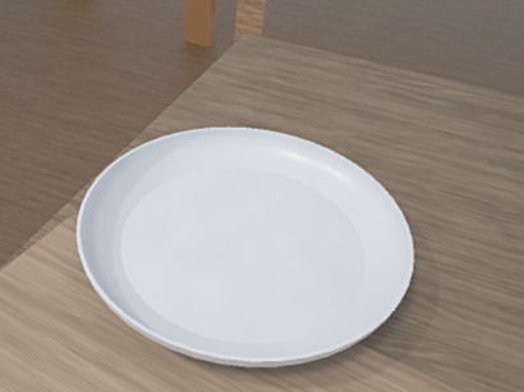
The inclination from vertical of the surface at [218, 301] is 90 degrees.
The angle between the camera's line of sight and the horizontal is 39 degrees.
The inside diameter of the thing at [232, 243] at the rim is 236 mm.
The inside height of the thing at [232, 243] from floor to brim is 25 mm.
